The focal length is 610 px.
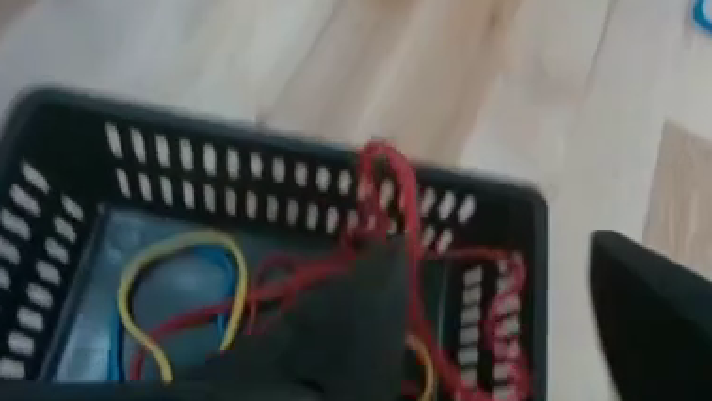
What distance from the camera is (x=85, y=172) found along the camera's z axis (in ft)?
0.66

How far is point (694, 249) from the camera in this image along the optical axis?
0.26 meters

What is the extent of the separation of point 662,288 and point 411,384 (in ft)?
0.49

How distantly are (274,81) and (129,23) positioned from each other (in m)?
0.06

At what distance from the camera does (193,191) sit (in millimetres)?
208

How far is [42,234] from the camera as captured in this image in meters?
0.19

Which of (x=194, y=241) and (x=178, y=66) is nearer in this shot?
(x=194, y=241)

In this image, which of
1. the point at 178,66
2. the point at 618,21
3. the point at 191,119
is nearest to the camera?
the point at 191,119

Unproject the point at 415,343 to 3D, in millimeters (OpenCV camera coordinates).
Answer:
(22, 50, 218)

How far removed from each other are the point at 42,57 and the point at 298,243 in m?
0.12

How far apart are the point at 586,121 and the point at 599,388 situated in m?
0.12

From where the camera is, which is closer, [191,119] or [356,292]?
[356,292]

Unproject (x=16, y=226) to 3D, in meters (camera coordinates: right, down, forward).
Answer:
(-0.090, 0.006, 0.180)

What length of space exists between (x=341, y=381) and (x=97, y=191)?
0.17 m

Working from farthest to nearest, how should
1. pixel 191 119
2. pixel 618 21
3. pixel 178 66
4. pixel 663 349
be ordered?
1. pixel 618 21
2. pixel 178 66
3. pixel 191 119
4. pixel 663 349

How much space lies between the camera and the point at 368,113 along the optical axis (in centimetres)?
25.3

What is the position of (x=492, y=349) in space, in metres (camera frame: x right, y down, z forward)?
(0.043, 0.047, 0.192)

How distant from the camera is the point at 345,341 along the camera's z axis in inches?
2.69

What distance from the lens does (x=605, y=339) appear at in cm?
9.3

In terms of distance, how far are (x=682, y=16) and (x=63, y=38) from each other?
0.30 m

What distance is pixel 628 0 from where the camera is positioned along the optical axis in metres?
0.30

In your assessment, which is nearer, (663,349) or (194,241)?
(663,349)

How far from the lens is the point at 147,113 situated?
18.1 cm
